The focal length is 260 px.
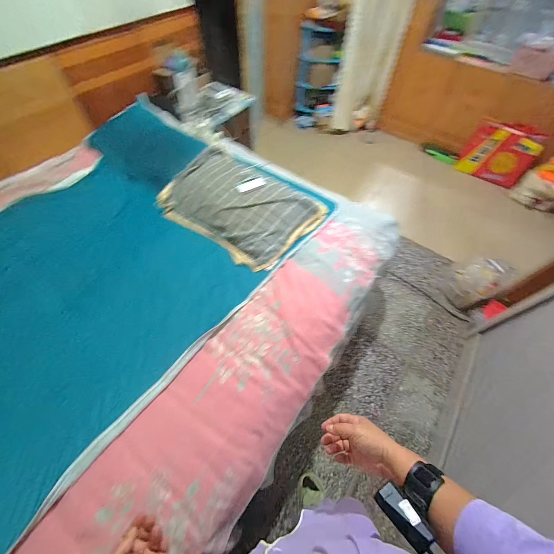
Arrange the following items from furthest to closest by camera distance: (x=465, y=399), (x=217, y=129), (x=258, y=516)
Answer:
(x=217, y=129), (x=465, y=399), (x=258, y=516)

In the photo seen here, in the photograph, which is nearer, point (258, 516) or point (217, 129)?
point (258, 516)

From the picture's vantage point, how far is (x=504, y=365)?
100.7 cm

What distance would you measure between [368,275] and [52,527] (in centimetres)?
107.9

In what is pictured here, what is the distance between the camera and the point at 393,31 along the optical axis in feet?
6.188

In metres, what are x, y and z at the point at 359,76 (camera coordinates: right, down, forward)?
(0.670, -1.629, 2.134)

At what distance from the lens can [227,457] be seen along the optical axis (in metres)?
0.677

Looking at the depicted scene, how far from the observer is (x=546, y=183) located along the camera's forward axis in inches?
71.48

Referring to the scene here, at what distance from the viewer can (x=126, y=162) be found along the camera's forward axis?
51.21 inches

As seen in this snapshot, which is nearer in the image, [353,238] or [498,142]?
[353,238]

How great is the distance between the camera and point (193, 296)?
2.996 feet

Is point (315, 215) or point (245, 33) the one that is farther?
point (245, 33)

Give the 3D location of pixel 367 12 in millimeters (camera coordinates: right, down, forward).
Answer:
(627, -1839, 1822)

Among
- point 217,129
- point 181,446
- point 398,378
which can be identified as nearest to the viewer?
point 181,446

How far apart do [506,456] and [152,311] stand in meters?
1.208

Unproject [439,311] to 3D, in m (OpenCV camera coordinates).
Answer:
(0.947, 0.202, 1.524)

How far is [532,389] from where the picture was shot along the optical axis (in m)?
0.849

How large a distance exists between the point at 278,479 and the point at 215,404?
0.589 meters

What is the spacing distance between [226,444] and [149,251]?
0.740 metres

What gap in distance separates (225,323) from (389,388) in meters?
0.906

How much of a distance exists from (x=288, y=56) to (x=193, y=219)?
2.111 m

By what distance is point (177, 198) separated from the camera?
1.123 metres

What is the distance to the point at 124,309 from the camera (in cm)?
88.2
